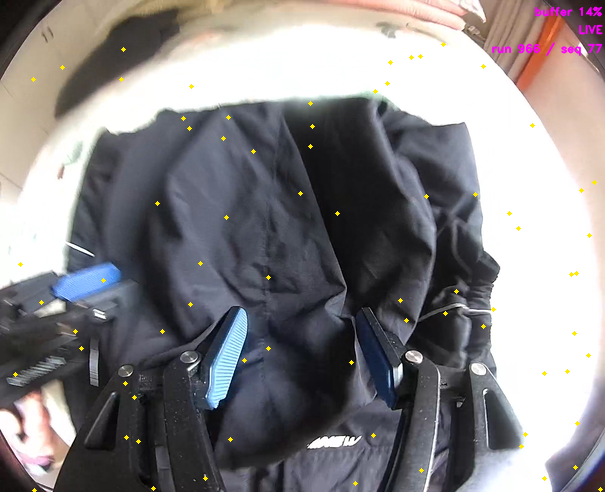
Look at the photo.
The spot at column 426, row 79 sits 31.8 centimetres from the camera.
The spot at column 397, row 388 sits 6.3 centimetres from the camera.
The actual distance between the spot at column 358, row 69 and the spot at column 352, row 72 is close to 2.4 centimetres.
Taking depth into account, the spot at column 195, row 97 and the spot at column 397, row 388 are 42.3 centimetres apart.
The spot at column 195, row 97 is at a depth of 28.8 centimetres.
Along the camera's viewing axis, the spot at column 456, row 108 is 29.3 centimetres out.
